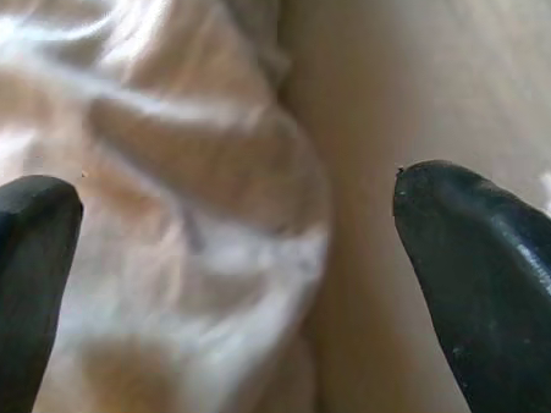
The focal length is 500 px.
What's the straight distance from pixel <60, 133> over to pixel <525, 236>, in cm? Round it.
About 10 centimetres
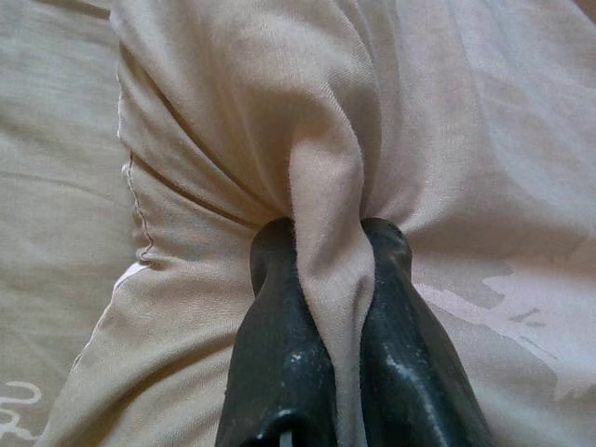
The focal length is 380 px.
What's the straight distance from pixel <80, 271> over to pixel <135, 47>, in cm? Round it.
About 8 centimetres
